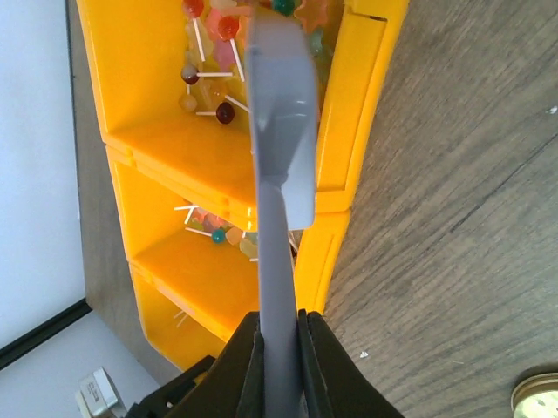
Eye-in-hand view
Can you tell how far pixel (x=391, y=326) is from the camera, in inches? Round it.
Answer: I'd estimate 11 in.
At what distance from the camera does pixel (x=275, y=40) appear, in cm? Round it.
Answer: 12 cm, roughly.
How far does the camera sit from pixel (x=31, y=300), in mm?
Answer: It's about 658 mm away.
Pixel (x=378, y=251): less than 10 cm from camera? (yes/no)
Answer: no
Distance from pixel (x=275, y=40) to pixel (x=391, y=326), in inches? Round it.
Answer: About 9 in apart.
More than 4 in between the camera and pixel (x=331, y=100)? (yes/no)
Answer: yes
